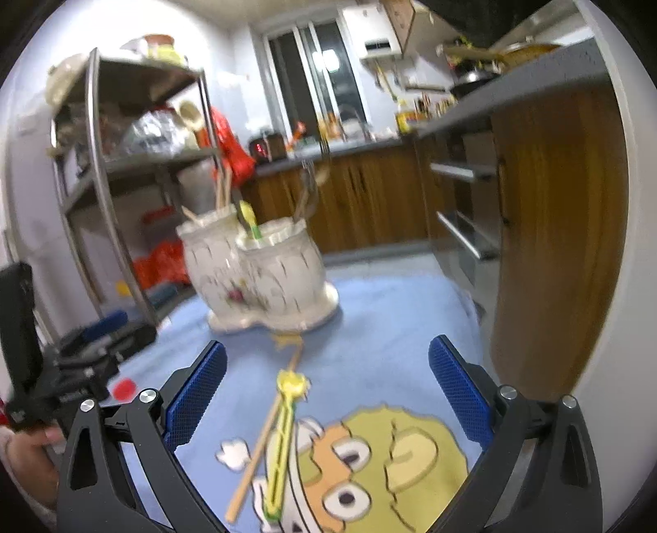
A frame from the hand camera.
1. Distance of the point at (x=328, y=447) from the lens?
Around 14.6 cm
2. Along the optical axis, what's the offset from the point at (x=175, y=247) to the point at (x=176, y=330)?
Around -39.1 cm
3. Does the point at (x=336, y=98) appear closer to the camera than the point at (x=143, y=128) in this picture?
No
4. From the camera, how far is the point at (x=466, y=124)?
Around 51.6 cm
